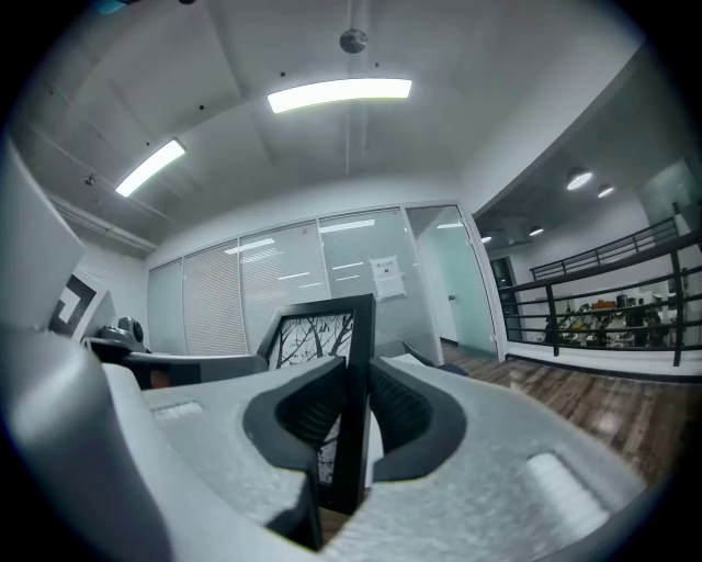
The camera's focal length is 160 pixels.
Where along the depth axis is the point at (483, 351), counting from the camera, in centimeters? 206 cm
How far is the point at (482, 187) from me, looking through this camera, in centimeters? 178 cm
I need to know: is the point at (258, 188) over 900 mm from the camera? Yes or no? yes
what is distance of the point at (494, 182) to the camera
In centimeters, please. 156 cm
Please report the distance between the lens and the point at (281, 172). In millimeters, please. 2166 mm
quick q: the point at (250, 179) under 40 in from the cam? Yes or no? no
